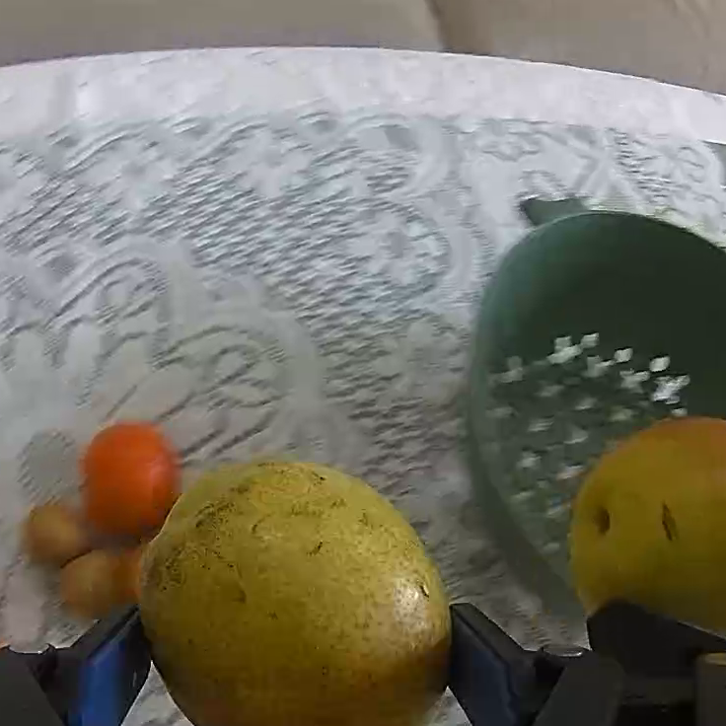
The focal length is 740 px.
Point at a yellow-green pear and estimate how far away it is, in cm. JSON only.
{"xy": [295, 613], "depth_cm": 11.5}
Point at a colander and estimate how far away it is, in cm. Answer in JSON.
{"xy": [655, 376], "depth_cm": 35.3}
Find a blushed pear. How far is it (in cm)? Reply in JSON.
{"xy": [694, 529], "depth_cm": 14.5}
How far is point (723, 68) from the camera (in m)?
0.545
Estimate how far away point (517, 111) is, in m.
0.441
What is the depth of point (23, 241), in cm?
35.4
